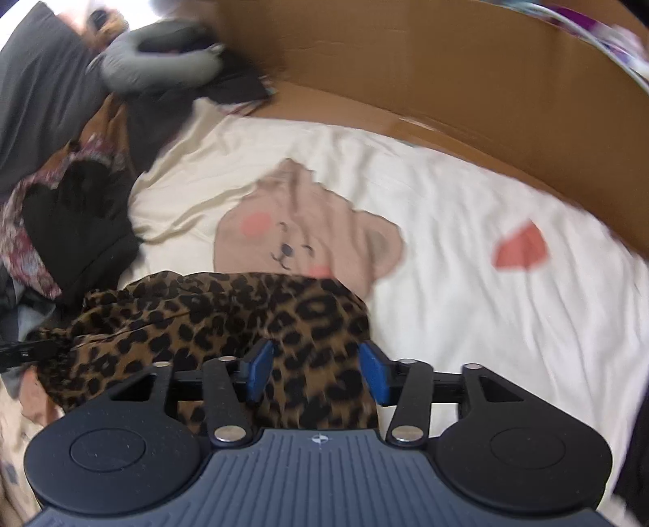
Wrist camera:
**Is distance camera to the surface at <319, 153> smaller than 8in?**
no

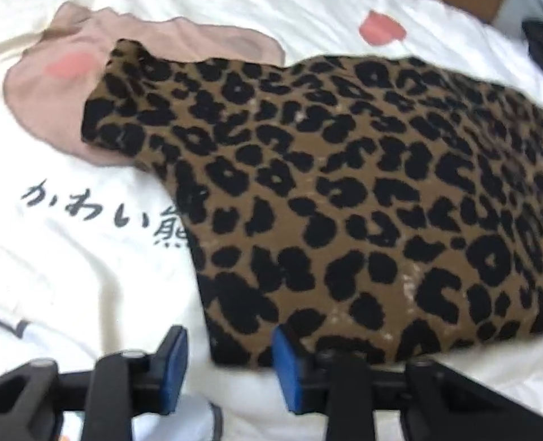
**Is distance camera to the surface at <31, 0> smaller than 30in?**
yes

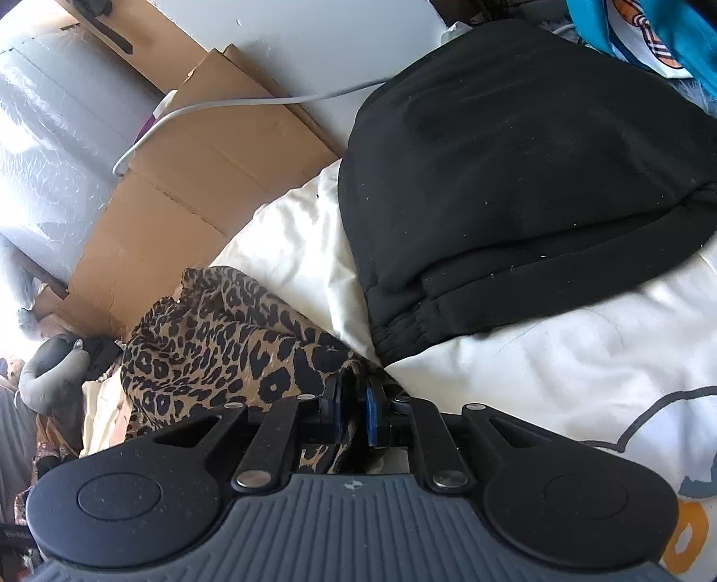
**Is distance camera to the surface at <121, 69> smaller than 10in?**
no

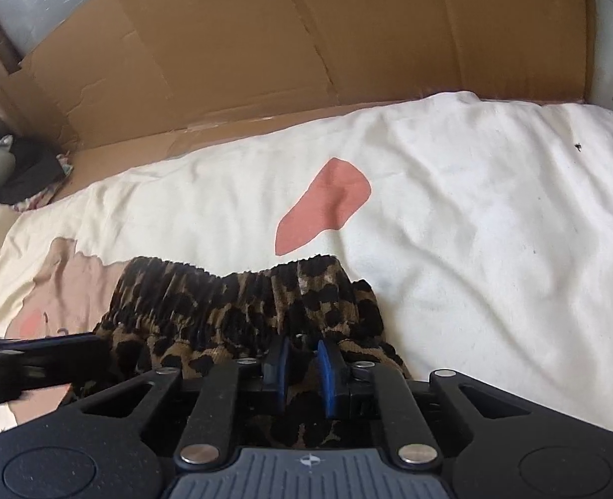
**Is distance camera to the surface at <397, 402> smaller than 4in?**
yes

